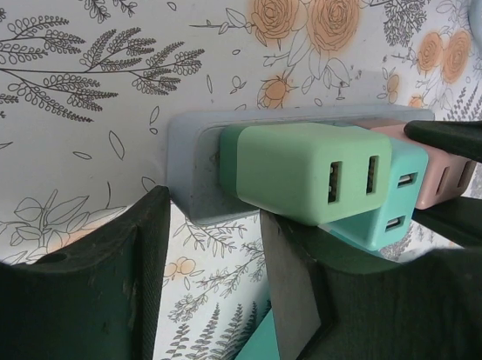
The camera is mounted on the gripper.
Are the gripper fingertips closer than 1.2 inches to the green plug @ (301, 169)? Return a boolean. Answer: false
